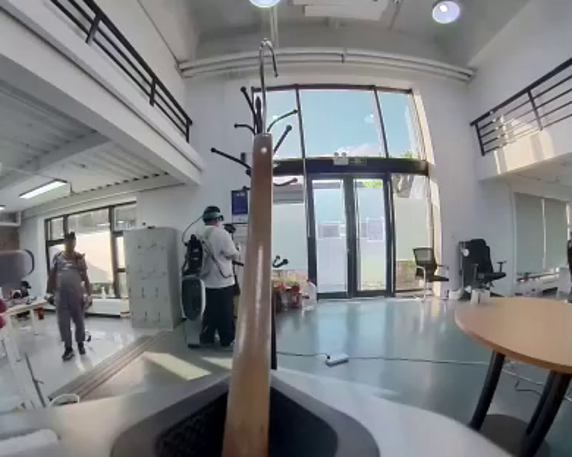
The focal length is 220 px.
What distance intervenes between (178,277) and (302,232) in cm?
247.4

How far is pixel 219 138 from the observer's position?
4098 millimetres

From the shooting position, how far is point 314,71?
4207 mm

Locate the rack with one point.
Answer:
(258, 116)

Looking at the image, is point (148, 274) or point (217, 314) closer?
point (217, 314)

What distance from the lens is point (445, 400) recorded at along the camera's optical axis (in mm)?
1136

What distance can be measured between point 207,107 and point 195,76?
77.5cm

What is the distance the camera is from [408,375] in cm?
153.0

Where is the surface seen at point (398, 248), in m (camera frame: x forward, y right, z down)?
(4.238, 2.248, 0.352)

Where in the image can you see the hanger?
(248, 336)

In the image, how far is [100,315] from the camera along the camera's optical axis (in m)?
3.597

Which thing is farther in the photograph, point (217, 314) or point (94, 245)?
point (94, 245)

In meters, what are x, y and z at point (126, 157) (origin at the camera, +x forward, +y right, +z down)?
(2.867, -2.381, -1.166)

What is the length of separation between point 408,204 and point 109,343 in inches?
228.49

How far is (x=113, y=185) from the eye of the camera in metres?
3.801

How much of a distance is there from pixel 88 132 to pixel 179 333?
9.905 feet

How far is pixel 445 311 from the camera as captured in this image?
3082 mm

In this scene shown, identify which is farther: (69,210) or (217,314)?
(69,210)

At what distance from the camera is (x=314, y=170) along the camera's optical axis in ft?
14.046
